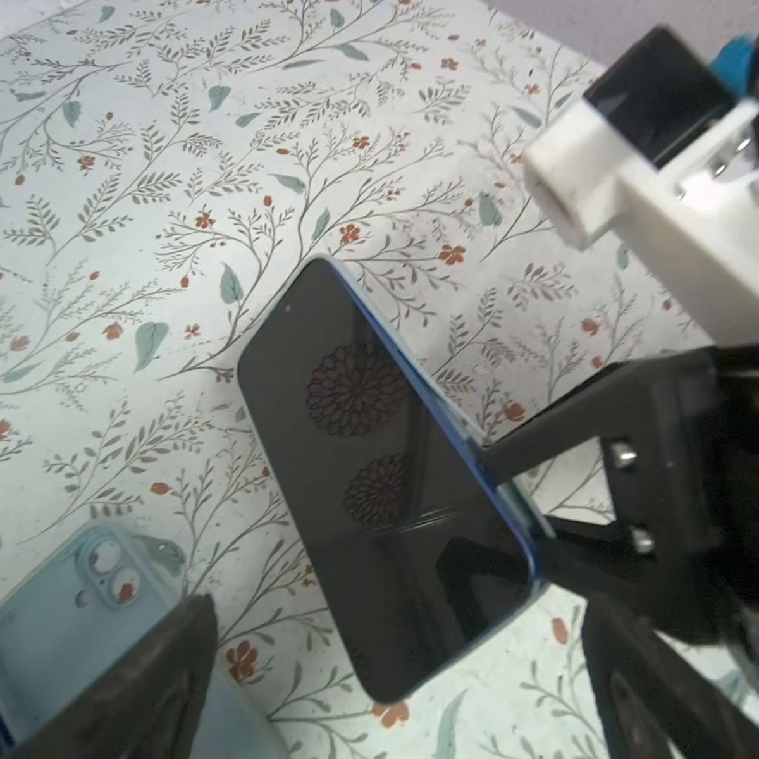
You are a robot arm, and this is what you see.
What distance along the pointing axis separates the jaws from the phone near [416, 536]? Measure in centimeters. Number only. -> 4.4
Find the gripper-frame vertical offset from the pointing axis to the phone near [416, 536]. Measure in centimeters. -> down: 2.2
